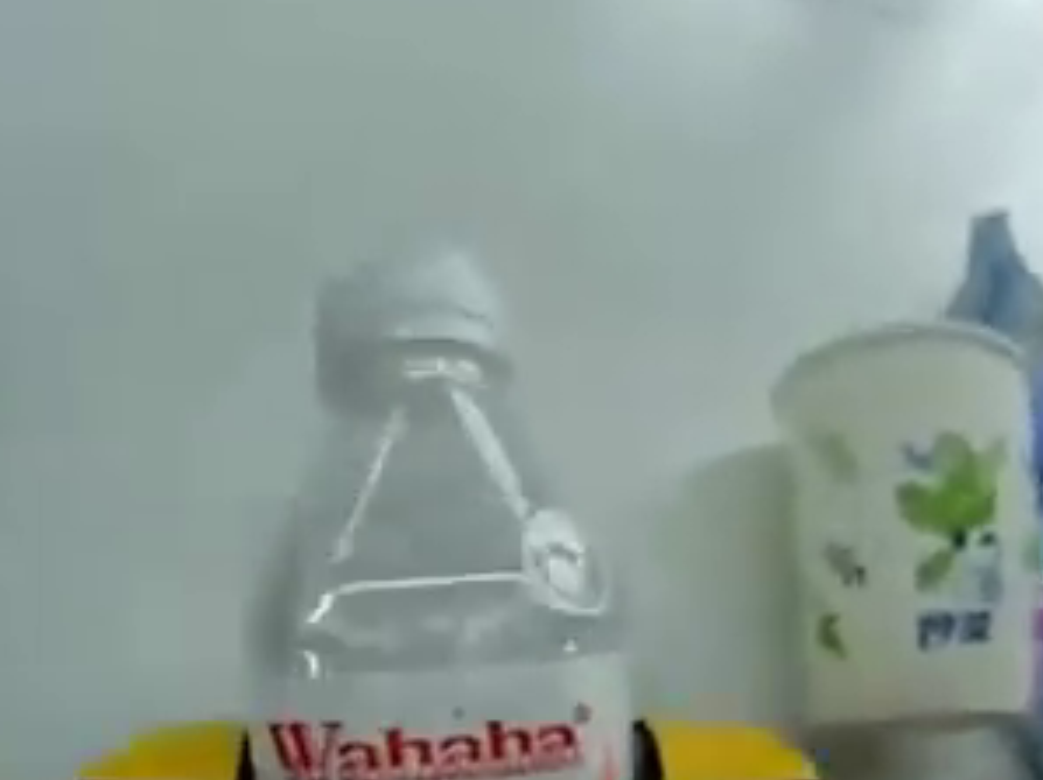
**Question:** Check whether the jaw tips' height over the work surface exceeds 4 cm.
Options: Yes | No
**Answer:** No

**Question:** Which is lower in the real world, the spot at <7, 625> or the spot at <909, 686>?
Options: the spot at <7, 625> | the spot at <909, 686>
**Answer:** the spot at <7, 625>

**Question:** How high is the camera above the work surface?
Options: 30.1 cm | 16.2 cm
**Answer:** 16.2 cm

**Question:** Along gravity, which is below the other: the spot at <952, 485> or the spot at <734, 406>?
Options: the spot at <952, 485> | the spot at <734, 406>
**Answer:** the spot at <734, 406>

